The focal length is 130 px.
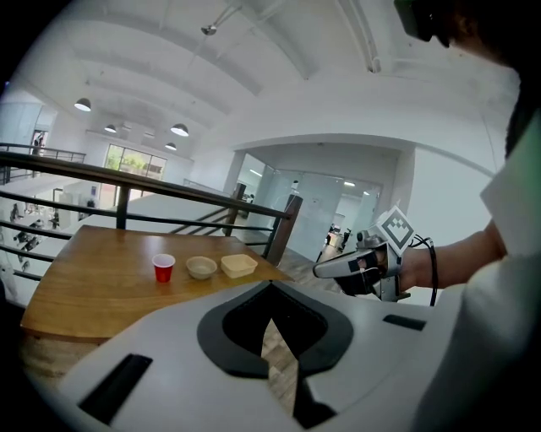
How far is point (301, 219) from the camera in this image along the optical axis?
3.631 meters

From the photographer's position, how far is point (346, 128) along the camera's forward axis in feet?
3.939

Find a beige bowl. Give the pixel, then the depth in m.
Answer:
[201, 267], 0.439 m

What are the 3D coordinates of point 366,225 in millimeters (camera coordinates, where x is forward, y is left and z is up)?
(2609, -2309, -196)

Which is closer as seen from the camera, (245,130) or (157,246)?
(157,246)

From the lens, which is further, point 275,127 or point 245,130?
point 245,130

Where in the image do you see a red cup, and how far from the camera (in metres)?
[165,267], 0.308 metres

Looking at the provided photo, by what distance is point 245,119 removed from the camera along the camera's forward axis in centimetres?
279.2

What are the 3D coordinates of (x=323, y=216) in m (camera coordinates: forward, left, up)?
(3.239, -1.439, 0.027)

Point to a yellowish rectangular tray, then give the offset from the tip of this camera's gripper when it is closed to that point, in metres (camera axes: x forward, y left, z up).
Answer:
(238, 266), offset (0.455, 0.148, -0.174)

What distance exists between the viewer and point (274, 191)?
4468 mm

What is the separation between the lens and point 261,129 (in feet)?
7.445

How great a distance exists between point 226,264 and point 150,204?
1976 mm

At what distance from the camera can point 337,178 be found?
3122 mm

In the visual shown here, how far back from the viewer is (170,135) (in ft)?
14.385

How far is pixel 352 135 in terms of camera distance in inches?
47.04

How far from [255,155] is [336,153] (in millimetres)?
2391

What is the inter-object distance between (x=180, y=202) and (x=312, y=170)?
338.4 centimetres

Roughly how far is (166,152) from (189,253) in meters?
6.778

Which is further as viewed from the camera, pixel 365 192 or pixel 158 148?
pixel 158 148

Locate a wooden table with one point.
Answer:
(94, 291)
